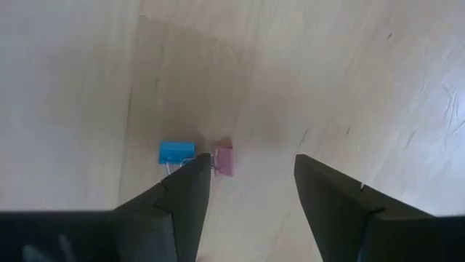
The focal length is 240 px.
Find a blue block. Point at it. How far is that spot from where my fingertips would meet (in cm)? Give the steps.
Where the fingertips would meet: at (255, 171), depth ≈ 10.9 cm
Blue block: at (176, 151), depth ≈ 10.2 cm
Forward = object depth - fingertip depth = 10.2 - 10.9 = -0.7 cm
Right of the fingertips ≈ -3.5 cm
Down from the fingertips ≈ -1.0 cm
Straight-line distance = √(forward² + right² + down²) = √((-0.7)² + (-3.5)² + (-1.0)²) = 3.7 cm
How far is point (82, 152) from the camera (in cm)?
9.7
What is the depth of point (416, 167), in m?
0.14
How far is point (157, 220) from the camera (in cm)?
5.5
